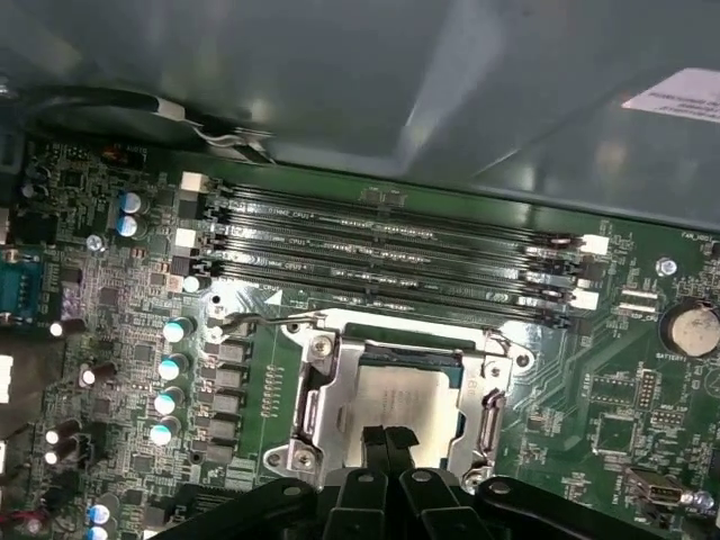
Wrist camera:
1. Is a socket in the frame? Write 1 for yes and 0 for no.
1
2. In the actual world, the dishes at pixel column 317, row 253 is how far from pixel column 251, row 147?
I can't spot any dishes.
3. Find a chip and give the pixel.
column 411, row 394
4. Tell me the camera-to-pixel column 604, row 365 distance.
0.183 m
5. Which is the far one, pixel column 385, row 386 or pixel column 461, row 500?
pixel column 385, row 386
